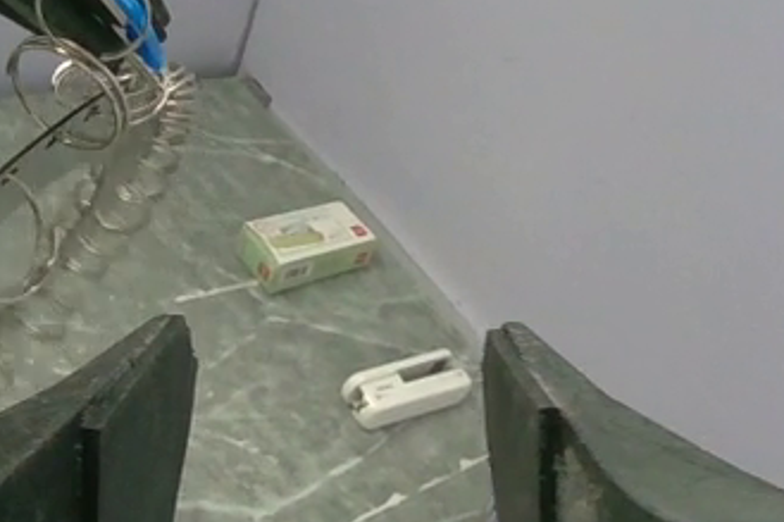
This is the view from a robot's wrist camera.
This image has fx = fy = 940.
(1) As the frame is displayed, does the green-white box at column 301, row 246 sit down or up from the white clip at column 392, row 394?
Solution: up
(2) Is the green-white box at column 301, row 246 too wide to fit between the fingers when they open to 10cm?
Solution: nope
